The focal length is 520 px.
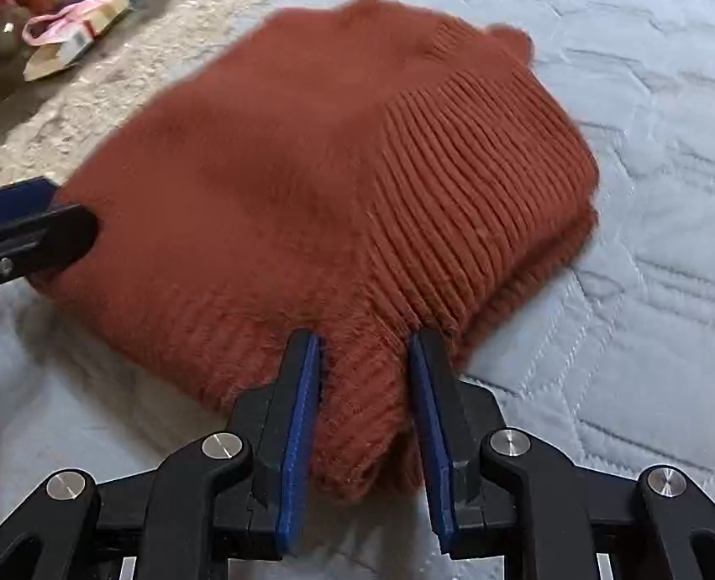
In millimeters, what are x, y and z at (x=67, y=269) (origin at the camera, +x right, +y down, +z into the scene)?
(-98, -4, 156)

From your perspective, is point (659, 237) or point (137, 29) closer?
point (659, 237)

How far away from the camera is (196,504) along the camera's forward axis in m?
0.068

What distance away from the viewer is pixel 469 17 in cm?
26.4

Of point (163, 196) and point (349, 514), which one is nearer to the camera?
point (349, 514)

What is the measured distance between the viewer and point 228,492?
0.248ft

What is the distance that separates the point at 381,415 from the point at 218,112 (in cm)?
12.8

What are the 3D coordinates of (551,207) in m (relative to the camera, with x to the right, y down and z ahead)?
(0.055, -0.022, 0.139)

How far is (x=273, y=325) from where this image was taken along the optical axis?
12.5 cm

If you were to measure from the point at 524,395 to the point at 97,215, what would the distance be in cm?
14.8

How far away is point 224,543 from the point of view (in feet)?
0.230

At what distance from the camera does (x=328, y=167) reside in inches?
5.75

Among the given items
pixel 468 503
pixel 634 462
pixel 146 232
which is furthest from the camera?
pixel 146 232

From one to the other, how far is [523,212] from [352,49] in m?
0.123

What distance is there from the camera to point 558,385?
13.6cm

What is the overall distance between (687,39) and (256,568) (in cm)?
30.5

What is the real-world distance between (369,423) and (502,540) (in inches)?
1.76

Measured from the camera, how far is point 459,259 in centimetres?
12.6

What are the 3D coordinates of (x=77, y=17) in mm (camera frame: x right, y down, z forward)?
(-289, -268, 416)

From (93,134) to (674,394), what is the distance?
0.320 metres

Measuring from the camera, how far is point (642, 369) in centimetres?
13.1

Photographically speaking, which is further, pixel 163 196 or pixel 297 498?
pixel 163 196

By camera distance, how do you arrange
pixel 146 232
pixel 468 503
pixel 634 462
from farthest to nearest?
pixel 146 232, pixel 634 462, pixel 468 503
